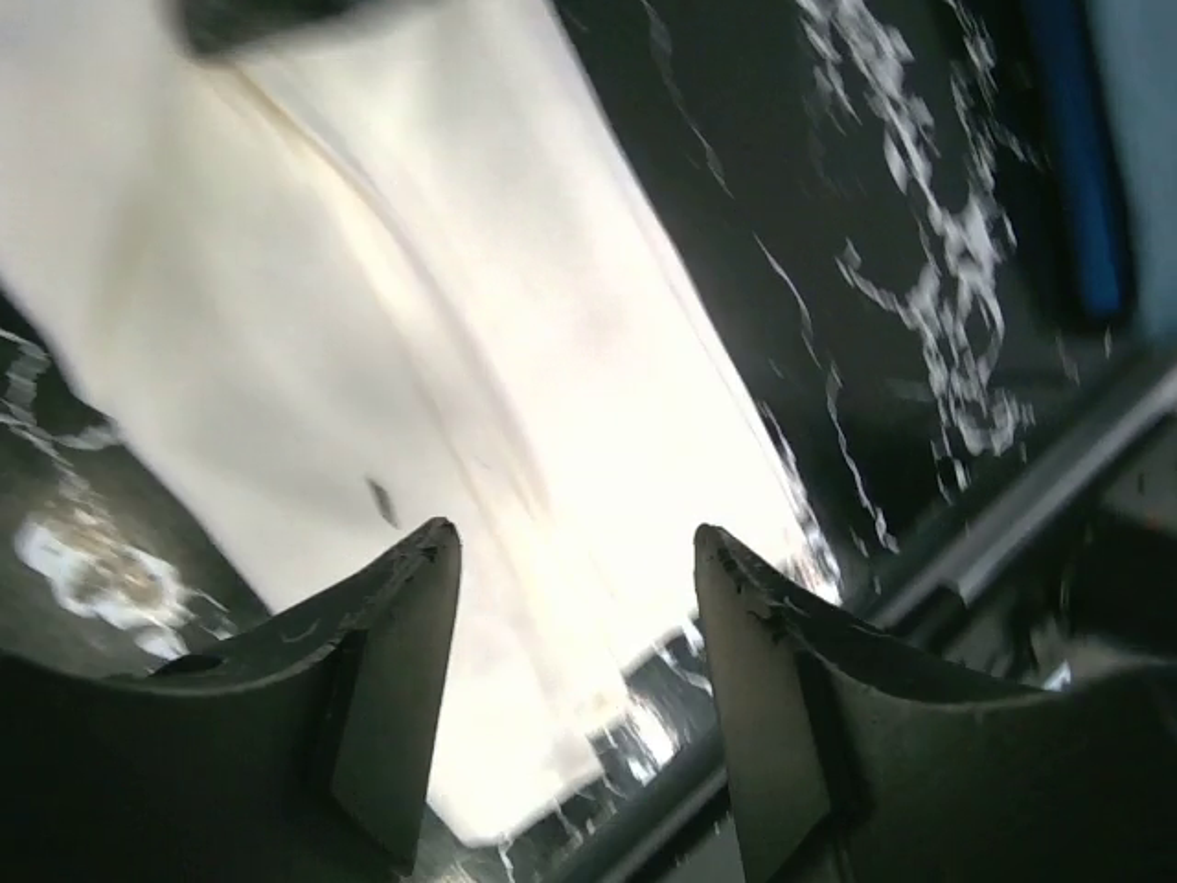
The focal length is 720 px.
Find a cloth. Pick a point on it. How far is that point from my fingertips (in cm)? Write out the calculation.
Where the fingertips would meet: at (581, 541), depth ≈ 14.9 cm
Cloth: at (341, 262), depth ≈ 19.5 cm
Forward = object depth - fingertip depth = 19.5 - 14.9 = 4.6 cm
Right of the fingertips ≈ -6.6 cm
Down from the fingertips ≈ -7.0 cm
Distance = √(forward² + right² + down²) = √(4.6² + (-6.6)² + (-7.0)²) = 10.7 cm
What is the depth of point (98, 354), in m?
0.179
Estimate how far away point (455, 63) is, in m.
0.204
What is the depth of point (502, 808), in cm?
24.5
